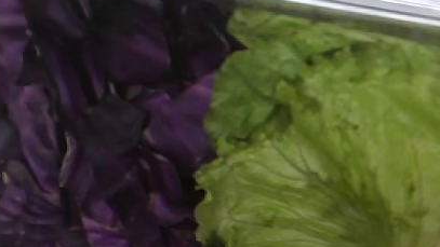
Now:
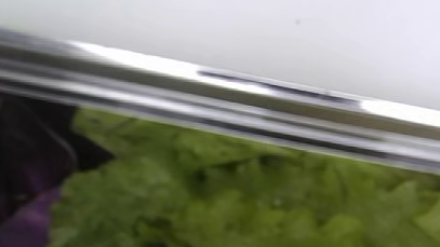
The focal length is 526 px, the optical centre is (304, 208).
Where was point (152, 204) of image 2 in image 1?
[280, 74]
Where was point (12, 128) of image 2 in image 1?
[190, 28]
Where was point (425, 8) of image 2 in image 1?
out of view
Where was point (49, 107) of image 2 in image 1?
[214, 13]
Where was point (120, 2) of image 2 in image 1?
out of view
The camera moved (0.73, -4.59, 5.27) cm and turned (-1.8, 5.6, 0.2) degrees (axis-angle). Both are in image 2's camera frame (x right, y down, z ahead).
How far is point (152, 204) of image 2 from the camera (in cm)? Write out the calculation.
In image 1: (280, 74)
Lens distortion: small
With the camera's turn undone = (280, 74) rotated by (1.8, -5.6, -0.2) degrees = (227, 55)
Disparity in y = 55 - 204 = -149 px
Pixels from centre = 55 - 208 = -153 px
Depth = (focal length * move down - pixels from centre * move ahead) / disparity = (526 * (-4.59) - (-153) * 5.27) / (-149) = (-2414.34 - (-806.31)) / (-149) = -1608.03 / (-149) = 10.8 cm
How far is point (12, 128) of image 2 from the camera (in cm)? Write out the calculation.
In image 1: (190, 28)
Lens distortion: small
With the camera's turn undone = (190, 28) rotated by (1.8, -5.6, -0.2) degrees = (132, 5)
Disparity in y = 5 - 128 = -123 px
Pixels from centre = 5 - 208 = -203 px
Depth = (focal length * move down - pixels from centre * move ahead) / disparity = (526 * (-4.59) - (-203) * 5.27) / (-123) = (-2414.34 - (-1069.81)) / (-123) = -1344.53 / (-123) = 10.9 cm
